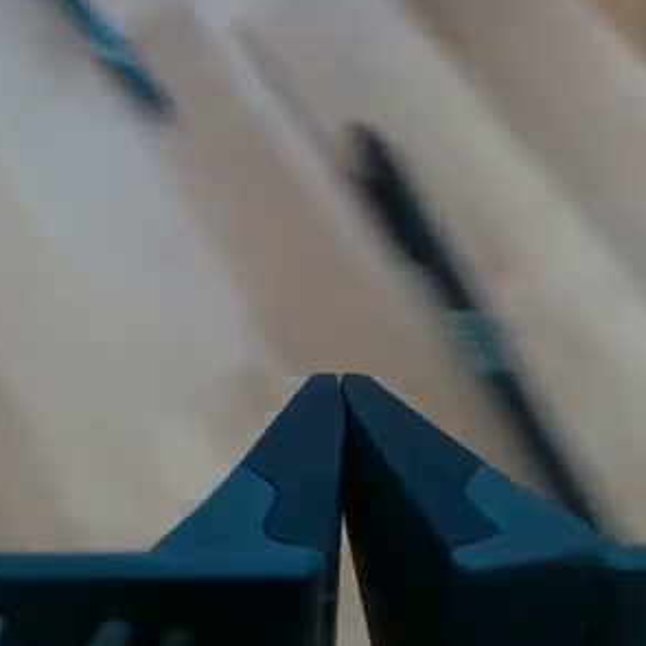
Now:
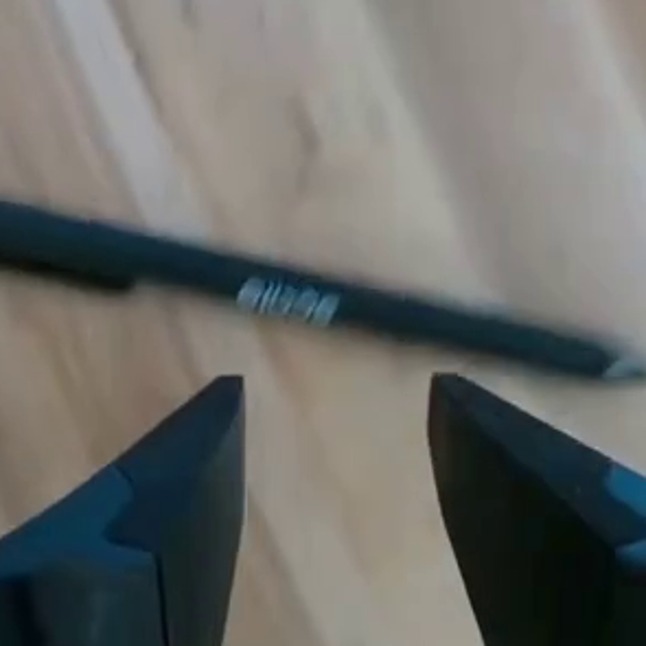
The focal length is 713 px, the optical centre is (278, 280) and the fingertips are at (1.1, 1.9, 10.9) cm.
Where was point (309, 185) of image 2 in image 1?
[510, 267]
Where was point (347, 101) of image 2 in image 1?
[523, 211]
